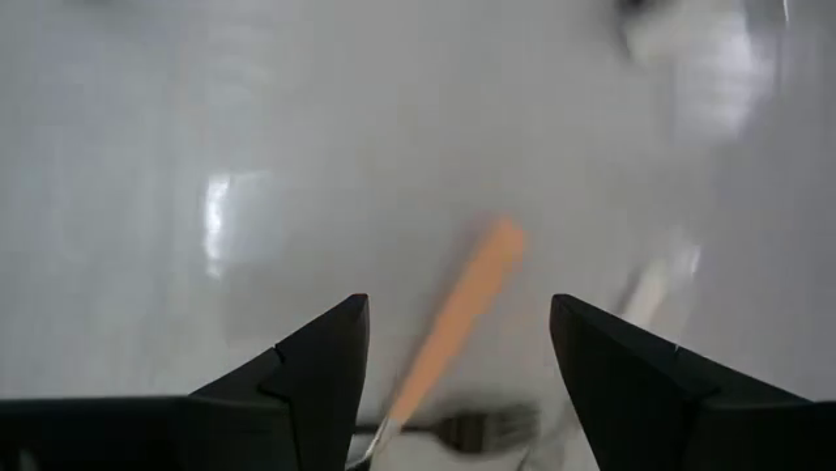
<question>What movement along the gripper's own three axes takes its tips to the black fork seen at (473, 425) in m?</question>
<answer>Right by 0.021 metres, down by 0.136 metres, forward by 0.104 metres</answer>
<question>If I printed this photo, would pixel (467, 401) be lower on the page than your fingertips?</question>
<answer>Yes</answer>
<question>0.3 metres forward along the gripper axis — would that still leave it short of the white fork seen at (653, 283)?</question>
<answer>No</answer>
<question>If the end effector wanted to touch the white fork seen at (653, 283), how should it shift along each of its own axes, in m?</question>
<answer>Right by 0.151 metres, down by 0.073 metres, forward by 0.170 metres</answer>
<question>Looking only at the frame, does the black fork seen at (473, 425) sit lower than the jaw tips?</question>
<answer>Yes</answer>
